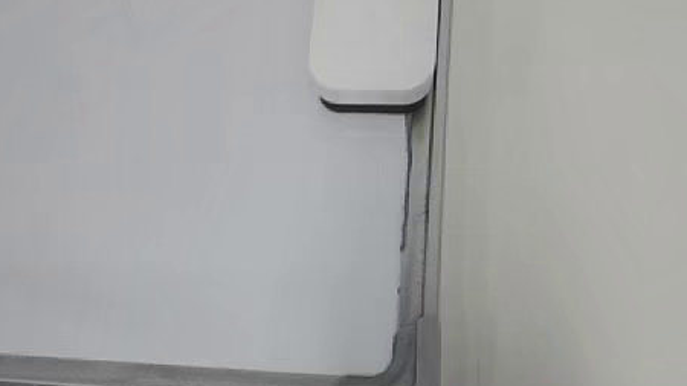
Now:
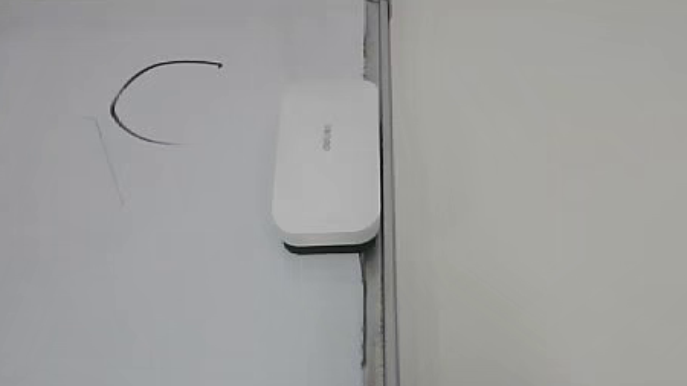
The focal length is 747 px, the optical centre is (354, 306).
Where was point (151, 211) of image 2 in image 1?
[172, 49]
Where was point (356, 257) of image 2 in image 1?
[402, 118]
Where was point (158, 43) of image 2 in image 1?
out of view
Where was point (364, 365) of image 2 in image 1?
[403, 249]
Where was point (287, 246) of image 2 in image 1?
[325, 102]
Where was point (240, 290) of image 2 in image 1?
[270, 152]
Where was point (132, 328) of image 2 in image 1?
[150, 190]
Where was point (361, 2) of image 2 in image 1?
out of view
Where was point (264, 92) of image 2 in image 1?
out of view
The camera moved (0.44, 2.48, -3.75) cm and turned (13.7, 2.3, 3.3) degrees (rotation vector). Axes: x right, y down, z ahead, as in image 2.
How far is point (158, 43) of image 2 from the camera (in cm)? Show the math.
In image 1: out of view, so can't triangulate
Estimated depth ≈ 54.9 cm
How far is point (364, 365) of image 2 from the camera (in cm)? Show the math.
In image 1: (403, 249)
Lens distortion: small
Without the rotation = (403, 249) rotated by (-13.7, -2.3, -3.3) degrees = (375, 427)
Disparity in y = 427 - 365 = 62 px
Pixels from centre = 427 - 306 = 121 px
Depth = (focal length · move down - pixels from centre · move ahead) / disparity = (747 · 2.48 - 121 · (-3.75)) / 62 = (1852.56 - (-453.75)) / 62 = 2306.31 / 62 = 37.2 cm
